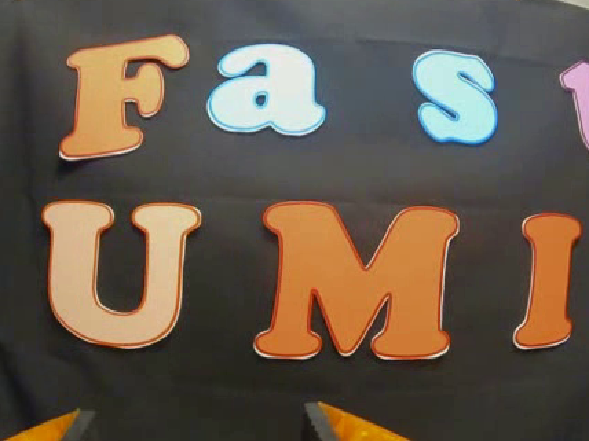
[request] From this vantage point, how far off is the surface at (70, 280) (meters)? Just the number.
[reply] 0.726
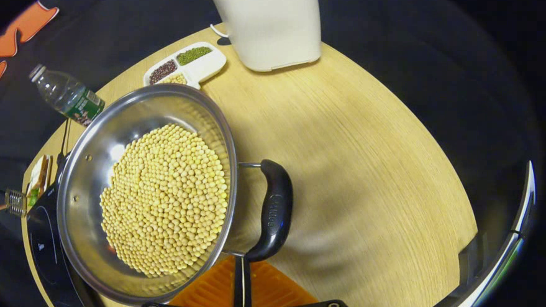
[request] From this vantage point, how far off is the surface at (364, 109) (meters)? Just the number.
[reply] 0.223
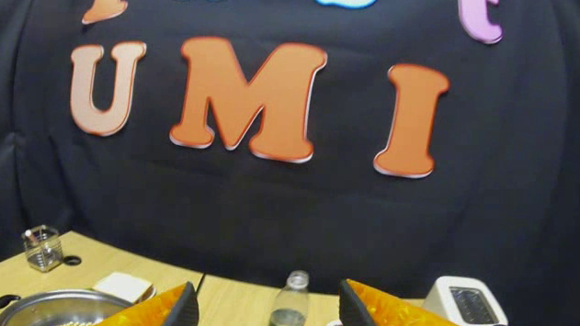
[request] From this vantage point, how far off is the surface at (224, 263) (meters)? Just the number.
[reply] 0.743
